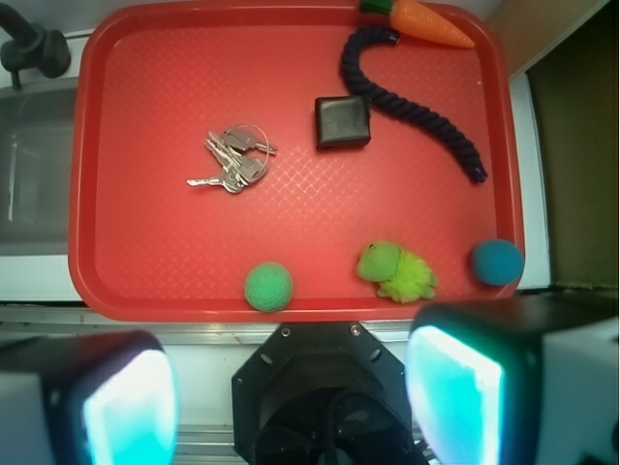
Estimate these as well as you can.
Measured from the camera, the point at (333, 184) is 293 millimeters away.
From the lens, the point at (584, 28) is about 235 millimeters away.
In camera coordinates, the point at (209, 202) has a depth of 288 millimeters.
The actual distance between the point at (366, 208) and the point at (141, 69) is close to 252 millimeters.
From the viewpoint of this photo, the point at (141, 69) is 296 millimeters away.
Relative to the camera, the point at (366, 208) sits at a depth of 292 millimeters.
